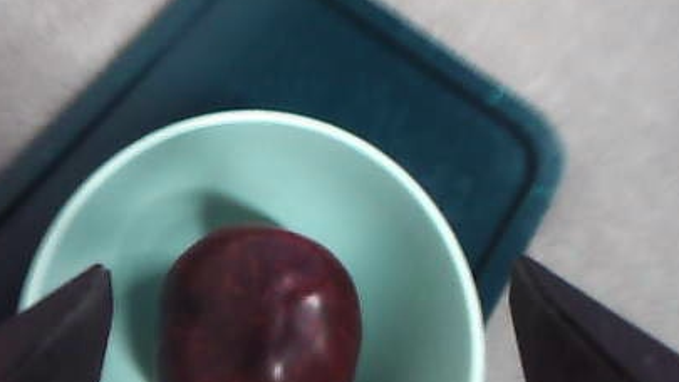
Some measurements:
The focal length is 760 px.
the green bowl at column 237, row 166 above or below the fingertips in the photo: above
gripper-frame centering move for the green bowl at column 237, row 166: 2.6 centimetres to the left; 3.5 centimetres down
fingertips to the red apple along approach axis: 6.4 centimetres
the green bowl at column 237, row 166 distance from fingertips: 12.5 centimetres
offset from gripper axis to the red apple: 1.6 centimetres to the left; 5.0 centimetres down
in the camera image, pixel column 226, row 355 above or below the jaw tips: below
